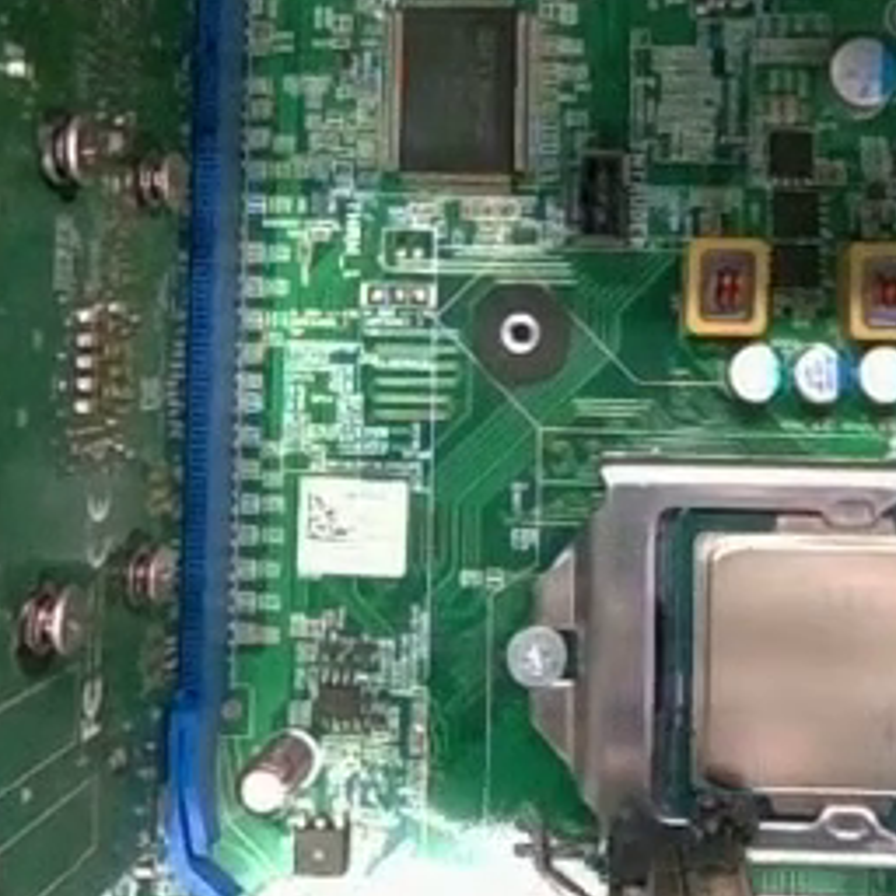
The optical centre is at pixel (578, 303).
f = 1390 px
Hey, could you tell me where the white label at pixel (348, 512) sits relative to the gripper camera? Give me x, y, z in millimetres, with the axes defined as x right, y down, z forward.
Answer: (-28, 25, 167)
